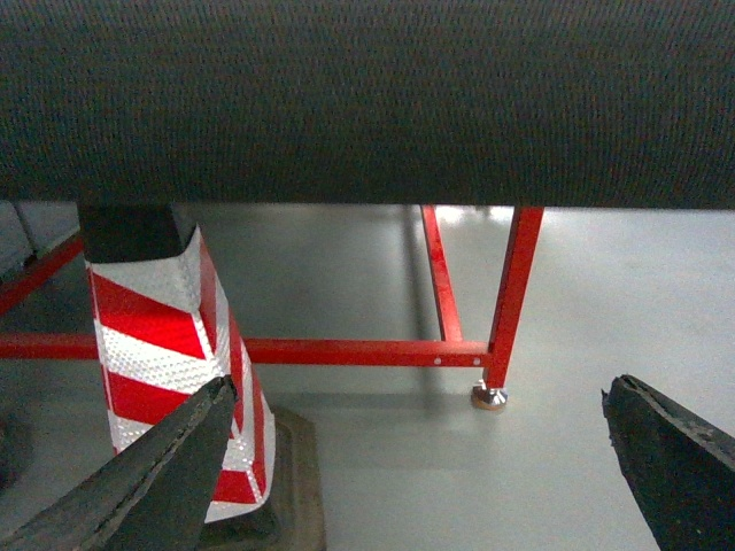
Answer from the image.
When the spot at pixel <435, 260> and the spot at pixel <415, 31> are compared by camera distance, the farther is the spot at pixel <435, 260>.
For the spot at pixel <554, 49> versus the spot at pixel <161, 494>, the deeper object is the spot at pixel <554, 49>.
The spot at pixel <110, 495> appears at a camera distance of 2.5 in.
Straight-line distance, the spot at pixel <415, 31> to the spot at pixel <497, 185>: 1.9 in.
